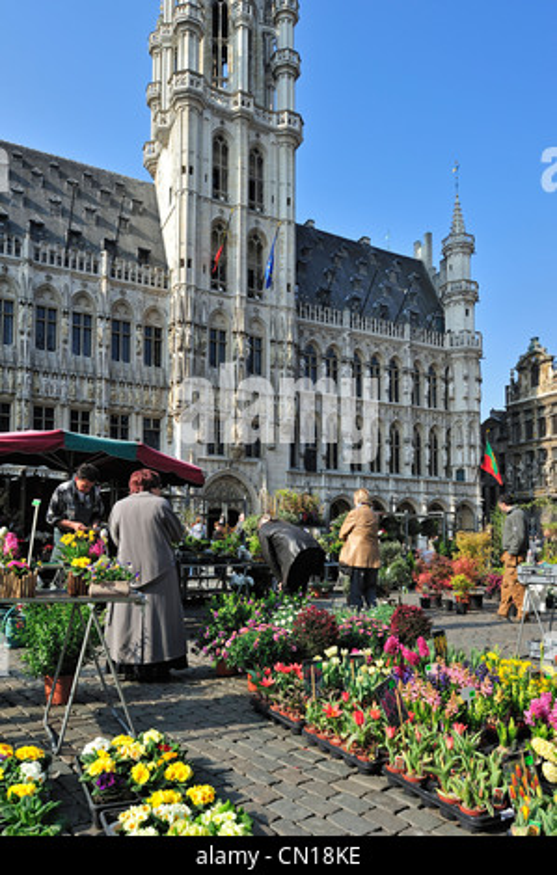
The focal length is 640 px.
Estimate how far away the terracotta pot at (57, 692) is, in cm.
532.0
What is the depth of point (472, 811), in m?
3.242
